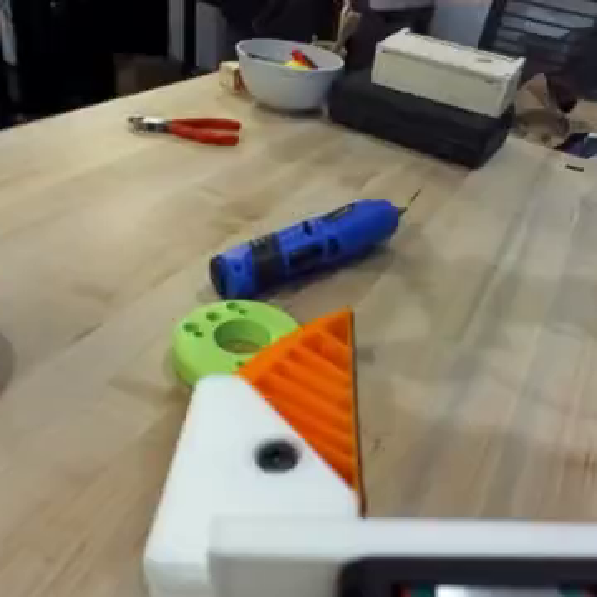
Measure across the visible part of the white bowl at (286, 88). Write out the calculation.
True span ≈ 12.4 cm
Edge pixels: (241, 71), (332, 80)
Apparent span = sqrt((332 - 241)^2 + (80 - 71)^2) = 91 px
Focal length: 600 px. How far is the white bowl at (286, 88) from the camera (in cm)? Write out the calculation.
Depth = focal length * true span / apparent span = 600 * 12.4 / 91 = 81.8 cm
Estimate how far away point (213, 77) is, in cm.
95.1
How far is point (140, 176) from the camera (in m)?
0.625
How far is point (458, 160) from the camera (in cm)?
79.9
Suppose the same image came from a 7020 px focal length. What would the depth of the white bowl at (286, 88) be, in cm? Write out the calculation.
Depth = focal length * true span / apparent span = 7020 * 12.4 / 91 = 956.6 cm
